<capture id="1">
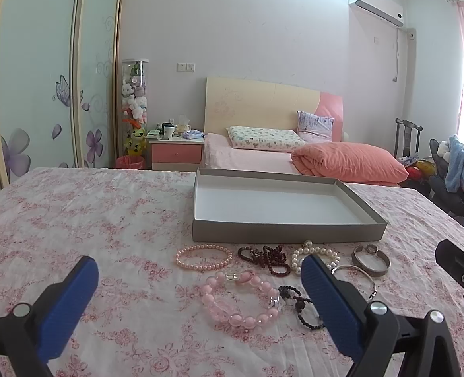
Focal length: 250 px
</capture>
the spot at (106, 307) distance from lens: 20 cm
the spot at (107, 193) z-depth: 42 cm
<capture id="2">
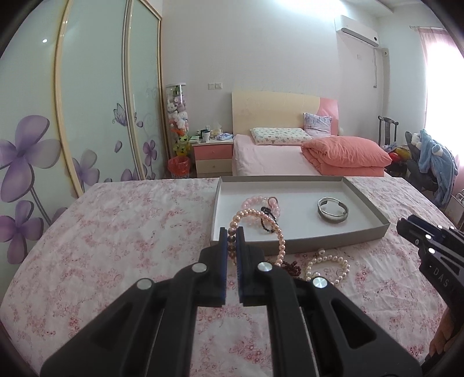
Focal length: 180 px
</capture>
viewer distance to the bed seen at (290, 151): 164 cm
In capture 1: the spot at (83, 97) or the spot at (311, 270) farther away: the spot at (83, 97)
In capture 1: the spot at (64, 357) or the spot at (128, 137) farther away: the spot at (128, 137)
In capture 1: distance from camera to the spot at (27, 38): 66 cm
